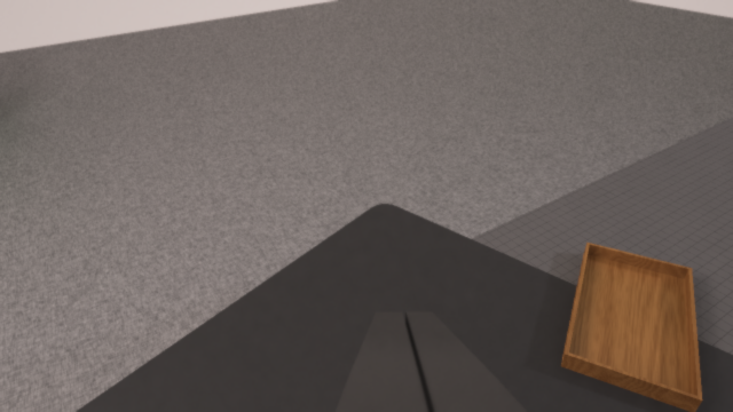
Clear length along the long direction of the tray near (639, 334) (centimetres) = 11.9
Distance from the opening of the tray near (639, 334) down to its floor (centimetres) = 1.0
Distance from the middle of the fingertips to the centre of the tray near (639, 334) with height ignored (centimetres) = 22.5
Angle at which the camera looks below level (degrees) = 34
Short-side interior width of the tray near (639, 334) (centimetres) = 7.0
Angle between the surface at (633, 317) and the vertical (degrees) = 90
